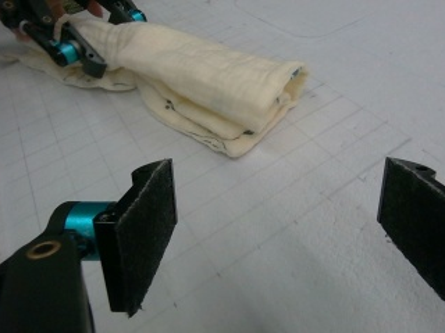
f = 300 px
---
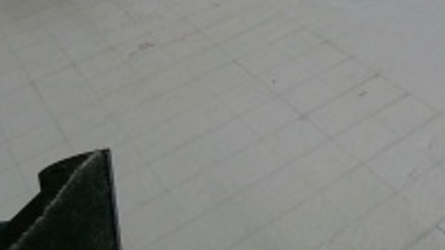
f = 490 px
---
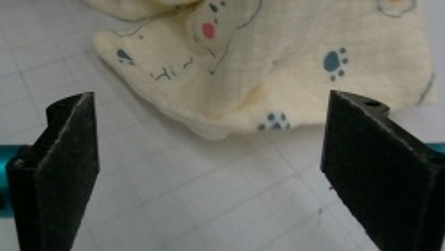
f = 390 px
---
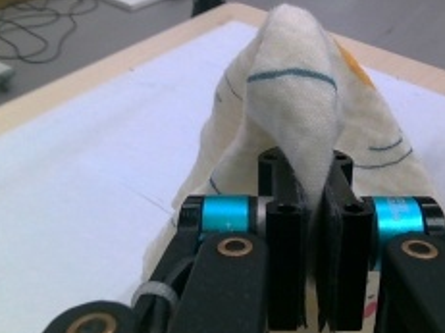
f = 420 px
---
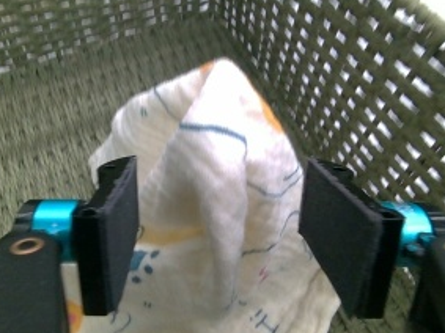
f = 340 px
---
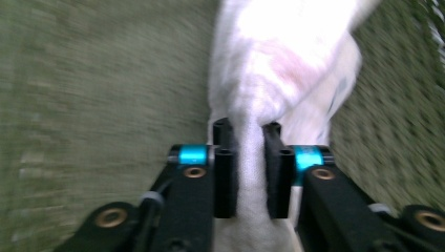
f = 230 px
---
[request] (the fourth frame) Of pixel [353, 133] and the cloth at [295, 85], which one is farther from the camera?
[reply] pixel [353, 133]
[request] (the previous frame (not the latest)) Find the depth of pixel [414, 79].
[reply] 147 mm
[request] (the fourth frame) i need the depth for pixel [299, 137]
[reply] 86 mm
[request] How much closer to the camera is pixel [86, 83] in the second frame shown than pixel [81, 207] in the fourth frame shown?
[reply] 77 mm
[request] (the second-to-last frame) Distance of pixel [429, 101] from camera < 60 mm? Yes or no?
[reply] no
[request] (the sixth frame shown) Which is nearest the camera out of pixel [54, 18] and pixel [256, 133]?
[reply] pixel [256, 133]
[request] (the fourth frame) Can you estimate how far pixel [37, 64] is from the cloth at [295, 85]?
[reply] 1886 mm
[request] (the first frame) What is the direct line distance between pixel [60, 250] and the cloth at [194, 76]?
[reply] 153 mm
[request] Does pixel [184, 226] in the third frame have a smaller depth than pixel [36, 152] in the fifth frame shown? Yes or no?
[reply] yes
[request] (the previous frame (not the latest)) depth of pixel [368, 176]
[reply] 194 mm
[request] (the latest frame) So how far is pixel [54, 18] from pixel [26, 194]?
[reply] 126 mm
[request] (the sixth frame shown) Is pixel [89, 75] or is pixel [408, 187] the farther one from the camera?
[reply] pixel [89, 75]
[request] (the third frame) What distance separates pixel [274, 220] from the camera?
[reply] 169 mm
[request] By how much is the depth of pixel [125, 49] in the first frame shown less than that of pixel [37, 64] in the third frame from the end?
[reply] 1538 mm
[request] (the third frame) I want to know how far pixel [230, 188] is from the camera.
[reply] 174 mm
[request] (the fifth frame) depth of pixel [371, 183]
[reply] 195 mm
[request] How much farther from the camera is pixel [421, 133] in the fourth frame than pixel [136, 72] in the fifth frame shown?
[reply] 156 mm
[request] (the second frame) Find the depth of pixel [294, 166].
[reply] 200 mm
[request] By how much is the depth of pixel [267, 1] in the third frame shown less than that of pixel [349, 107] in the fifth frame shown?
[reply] 25 mm
